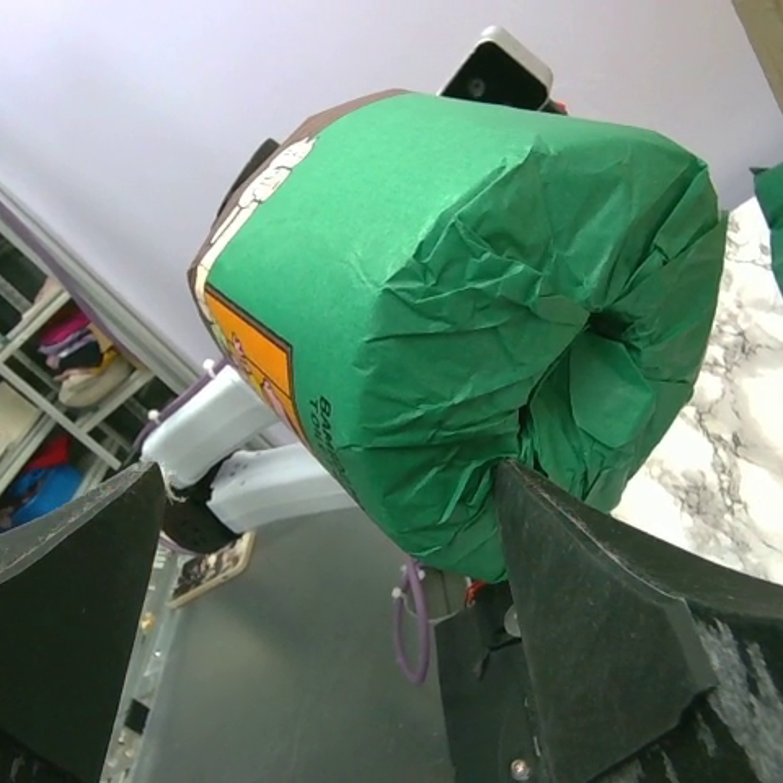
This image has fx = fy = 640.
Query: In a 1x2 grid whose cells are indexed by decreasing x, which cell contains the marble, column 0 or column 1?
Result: column 0
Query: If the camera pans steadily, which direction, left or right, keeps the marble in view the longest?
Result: right
